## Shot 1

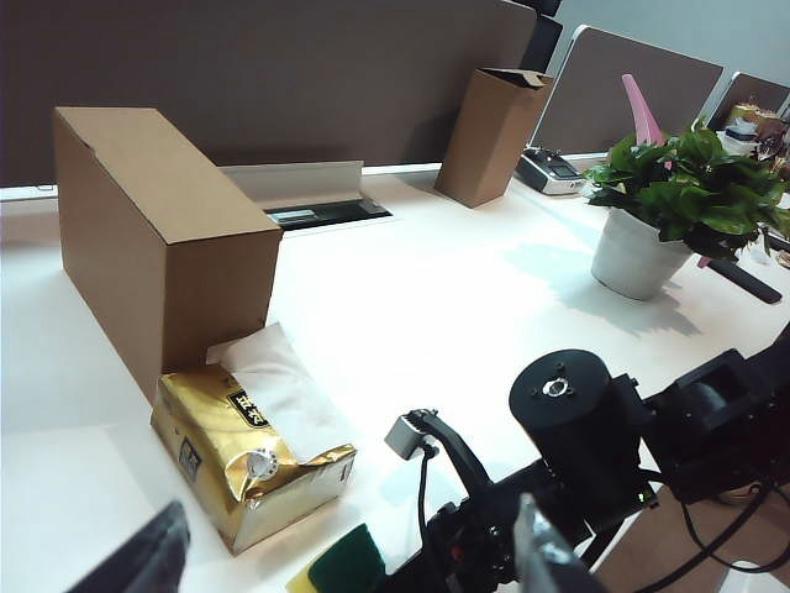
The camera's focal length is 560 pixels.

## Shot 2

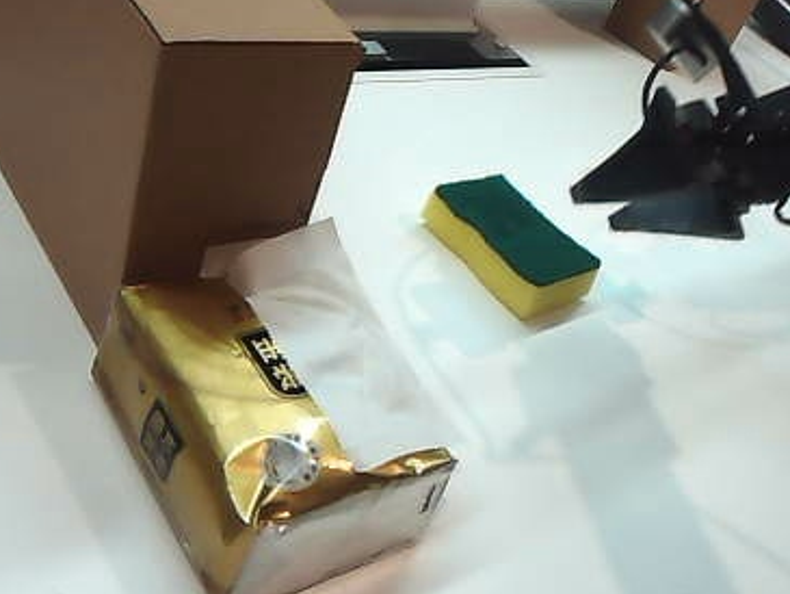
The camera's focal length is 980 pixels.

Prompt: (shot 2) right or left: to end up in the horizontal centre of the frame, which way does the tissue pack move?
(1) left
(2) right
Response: 2

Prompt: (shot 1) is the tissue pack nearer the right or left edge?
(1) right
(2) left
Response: 2

